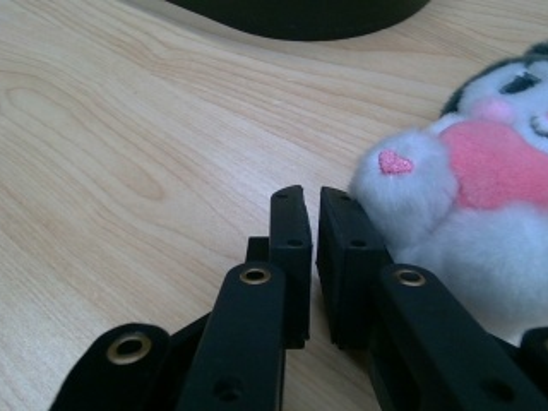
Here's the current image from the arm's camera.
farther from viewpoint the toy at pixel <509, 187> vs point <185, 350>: The toy at pixel <509, 187>
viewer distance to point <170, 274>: 12 cm
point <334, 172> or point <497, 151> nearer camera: Point <497, 151>
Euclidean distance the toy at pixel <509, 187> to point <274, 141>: 9 cm
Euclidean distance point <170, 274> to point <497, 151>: 10 cm
